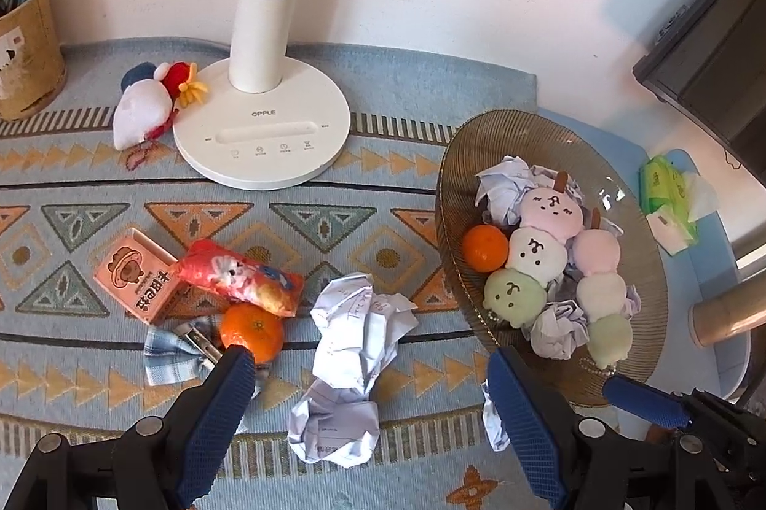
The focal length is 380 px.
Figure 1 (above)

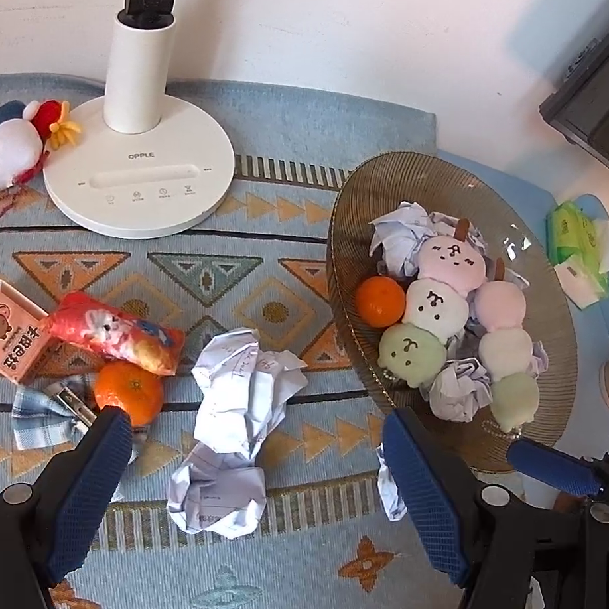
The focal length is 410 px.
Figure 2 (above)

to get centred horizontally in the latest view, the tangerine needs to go right.
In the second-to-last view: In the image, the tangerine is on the left.
